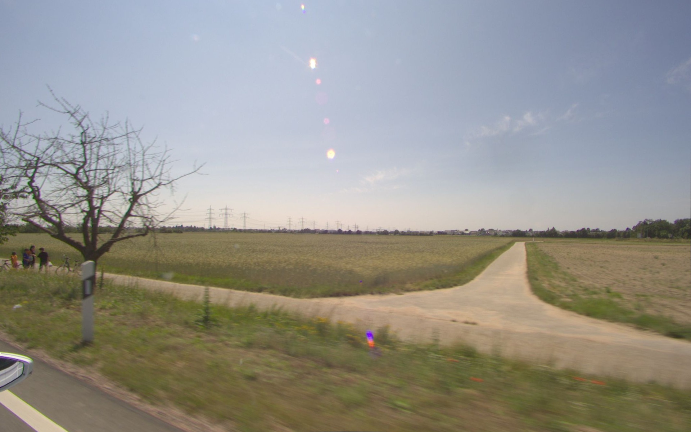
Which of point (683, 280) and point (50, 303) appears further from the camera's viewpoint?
point (683, 280)

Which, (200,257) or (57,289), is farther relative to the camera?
(200,257)

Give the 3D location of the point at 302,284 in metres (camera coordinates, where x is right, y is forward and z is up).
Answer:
(-1.88, 15.22, -2.55)

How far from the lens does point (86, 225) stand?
34.4 ft

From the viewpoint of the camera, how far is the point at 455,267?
2160cm

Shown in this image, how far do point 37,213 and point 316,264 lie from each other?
35.0 feet

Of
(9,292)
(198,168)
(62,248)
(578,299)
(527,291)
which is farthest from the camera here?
(62,248)

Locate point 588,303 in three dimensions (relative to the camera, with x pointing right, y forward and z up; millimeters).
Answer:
(8575, 12510, -2745)

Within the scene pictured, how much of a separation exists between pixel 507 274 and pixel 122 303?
21.4m

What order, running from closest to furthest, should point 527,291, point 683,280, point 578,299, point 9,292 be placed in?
point 9,292 < point 578,299 < point 527,291 < point 683,280

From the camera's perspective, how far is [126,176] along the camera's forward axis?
10917 millimetres

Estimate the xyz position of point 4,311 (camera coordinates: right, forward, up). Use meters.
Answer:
(-6.16, 6.38, -1.55)

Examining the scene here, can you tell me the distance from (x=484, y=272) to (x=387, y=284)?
10.8 metres

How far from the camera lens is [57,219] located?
10502 millimetres

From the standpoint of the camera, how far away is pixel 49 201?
10620 mm

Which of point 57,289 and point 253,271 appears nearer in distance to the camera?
point 57,289

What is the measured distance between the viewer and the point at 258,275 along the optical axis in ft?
54.7

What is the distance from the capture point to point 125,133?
11.9 m

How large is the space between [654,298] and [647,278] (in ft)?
29.1

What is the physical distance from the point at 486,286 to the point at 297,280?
9.31 m

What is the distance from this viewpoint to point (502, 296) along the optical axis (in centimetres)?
1475

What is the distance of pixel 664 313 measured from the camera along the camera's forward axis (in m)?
11.5

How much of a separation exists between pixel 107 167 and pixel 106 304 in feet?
16.6
